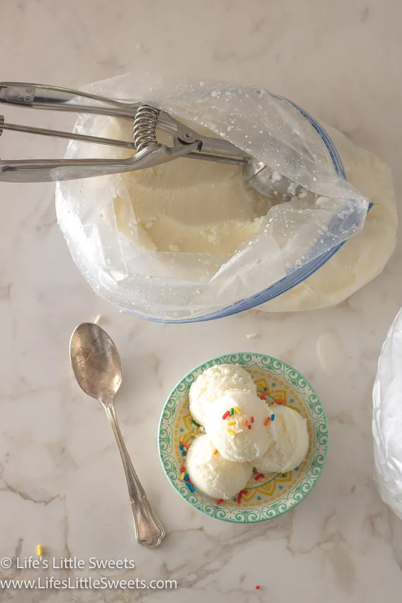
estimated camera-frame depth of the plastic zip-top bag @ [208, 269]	50.2 cm
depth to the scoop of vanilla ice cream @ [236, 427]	47.9 cm
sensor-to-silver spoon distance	53.5 cm
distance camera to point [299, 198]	53.1 cm
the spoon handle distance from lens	51.6 cm
